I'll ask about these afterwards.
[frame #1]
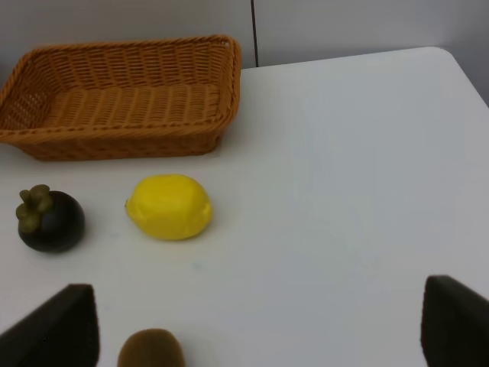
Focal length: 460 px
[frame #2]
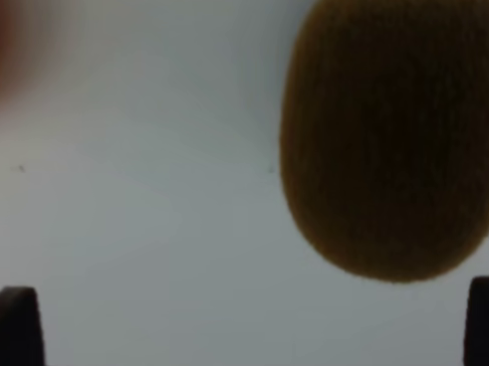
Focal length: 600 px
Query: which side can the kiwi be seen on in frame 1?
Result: Left.
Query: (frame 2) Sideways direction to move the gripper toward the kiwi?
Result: Right.
